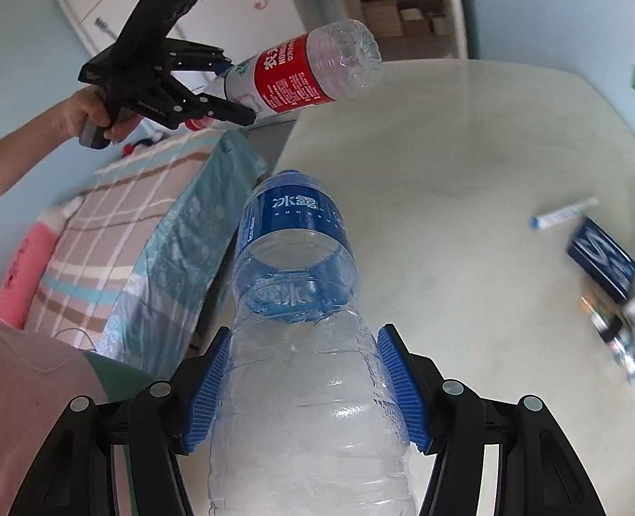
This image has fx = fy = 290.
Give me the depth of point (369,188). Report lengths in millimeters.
334
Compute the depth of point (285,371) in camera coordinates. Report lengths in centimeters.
8.5
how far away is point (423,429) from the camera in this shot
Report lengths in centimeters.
6.7
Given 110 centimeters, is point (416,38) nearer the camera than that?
Nope
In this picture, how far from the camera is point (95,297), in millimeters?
895
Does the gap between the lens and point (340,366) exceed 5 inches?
Nope
